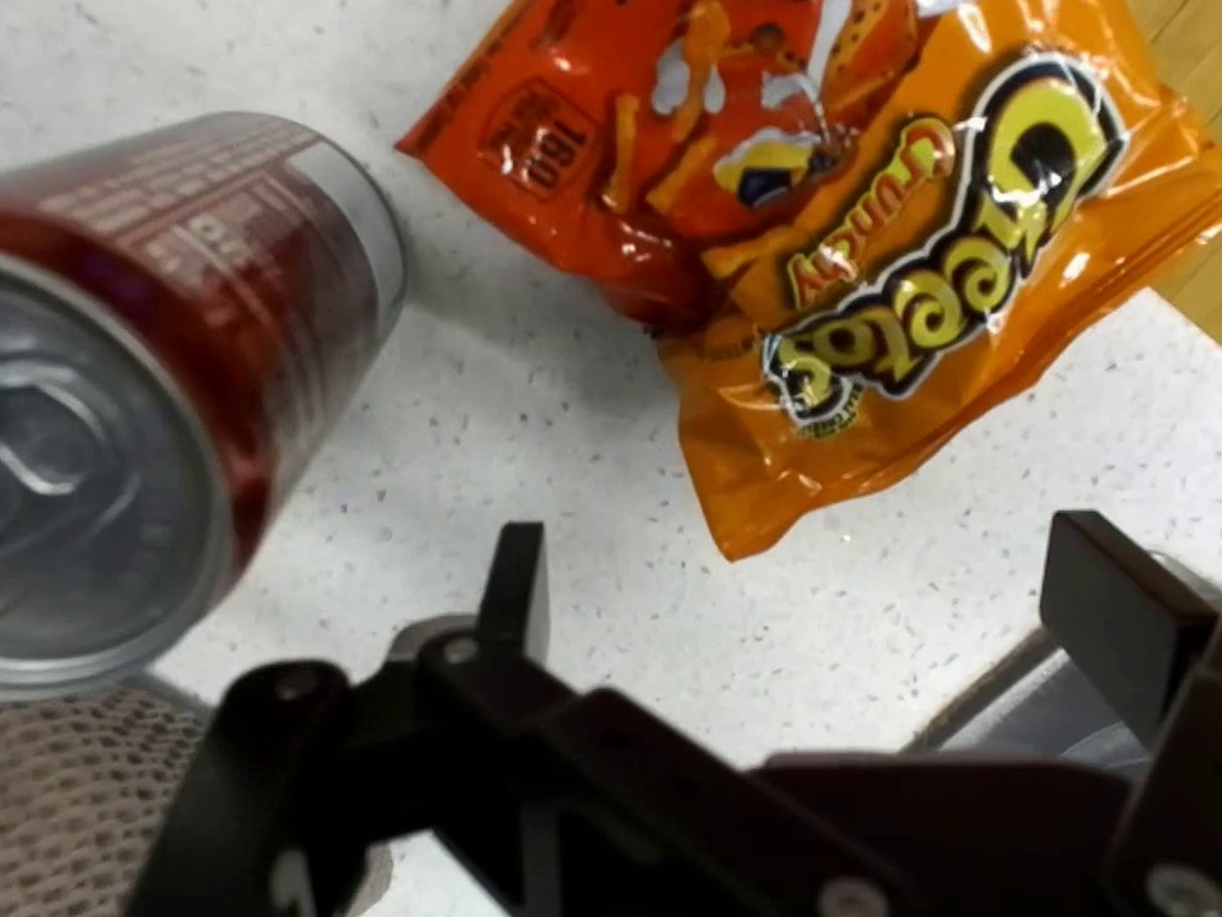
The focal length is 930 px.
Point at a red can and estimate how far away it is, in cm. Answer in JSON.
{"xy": [96, 322], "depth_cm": 9.1}
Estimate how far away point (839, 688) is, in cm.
24.3
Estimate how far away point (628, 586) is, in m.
0.23
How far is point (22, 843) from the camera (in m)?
0.19
